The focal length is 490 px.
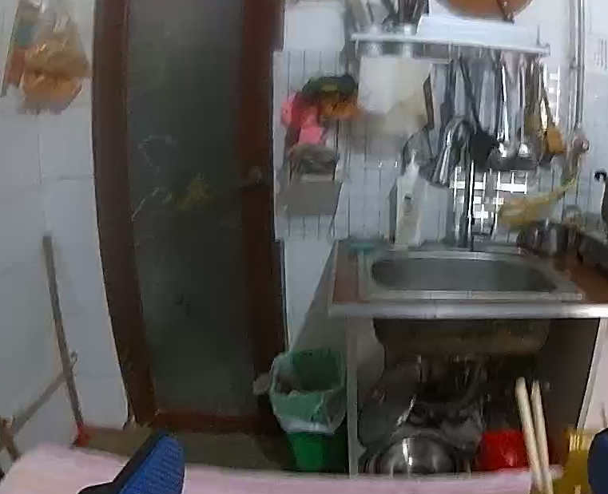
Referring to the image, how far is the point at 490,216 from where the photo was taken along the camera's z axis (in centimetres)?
143.7

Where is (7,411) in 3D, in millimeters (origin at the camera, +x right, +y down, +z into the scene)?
(-986, 490, 1331)

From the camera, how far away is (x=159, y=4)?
57.72 inches

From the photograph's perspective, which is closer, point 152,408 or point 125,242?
point 125,242

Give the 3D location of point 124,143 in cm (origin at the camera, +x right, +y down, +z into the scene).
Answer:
(-61.3, -35.6, 157.2)

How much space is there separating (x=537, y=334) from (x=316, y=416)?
1.987 feet

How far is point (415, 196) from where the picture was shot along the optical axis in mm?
1440

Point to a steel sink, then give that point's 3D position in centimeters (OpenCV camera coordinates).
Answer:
(463, 277), at (39.6, 7.2, 118.3)

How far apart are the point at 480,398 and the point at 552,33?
3.908ft

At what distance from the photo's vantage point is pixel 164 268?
1679 millimetres

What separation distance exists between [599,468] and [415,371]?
1.45 m

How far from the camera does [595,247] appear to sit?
1.21 meters

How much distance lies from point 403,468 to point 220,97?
4.066 feet

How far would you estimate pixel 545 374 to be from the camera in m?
1.23

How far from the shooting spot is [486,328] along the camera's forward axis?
41.82 inches

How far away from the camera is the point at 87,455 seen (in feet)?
1.68

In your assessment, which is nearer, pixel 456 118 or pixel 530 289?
pixel 530 289

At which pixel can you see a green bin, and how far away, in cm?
(311, 405), 127.6 cm

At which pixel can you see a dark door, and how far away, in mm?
(192, 165), 1582 mm

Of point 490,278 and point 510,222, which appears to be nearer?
point 490,278
